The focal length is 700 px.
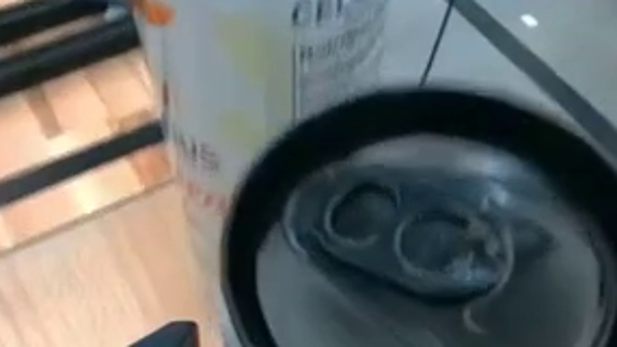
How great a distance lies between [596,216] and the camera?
9.1cm

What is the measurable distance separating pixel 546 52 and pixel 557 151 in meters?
1.857

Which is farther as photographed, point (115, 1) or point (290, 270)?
point (115, 1)

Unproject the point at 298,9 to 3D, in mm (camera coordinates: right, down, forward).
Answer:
(-2, -31, 135)

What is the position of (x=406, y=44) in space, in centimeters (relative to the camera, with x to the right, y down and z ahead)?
(25.9, -33.5, 185.0)

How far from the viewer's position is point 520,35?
1868mm

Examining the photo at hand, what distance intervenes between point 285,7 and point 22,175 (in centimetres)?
15.4

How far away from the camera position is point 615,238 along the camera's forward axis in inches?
3.50

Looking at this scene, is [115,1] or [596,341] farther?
[115,1]

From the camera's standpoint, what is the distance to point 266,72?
0.477ft

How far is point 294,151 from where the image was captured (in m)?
0.097

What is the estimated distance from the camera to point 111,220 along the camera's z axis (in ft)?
0.916

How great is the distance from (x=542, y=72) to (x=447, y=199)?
1.803m

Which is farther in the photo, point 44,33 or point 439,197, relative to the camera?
point 44,33

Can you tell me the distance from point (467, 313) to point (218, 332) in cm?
17.8

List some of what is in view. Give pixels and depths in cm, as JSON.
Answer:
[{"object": "dark-topped can", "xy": [419, 341], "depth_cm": 8.1}]

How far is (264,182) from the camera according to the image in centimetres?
9.5

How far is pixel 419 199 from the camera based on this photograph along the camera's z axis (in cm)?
9.3
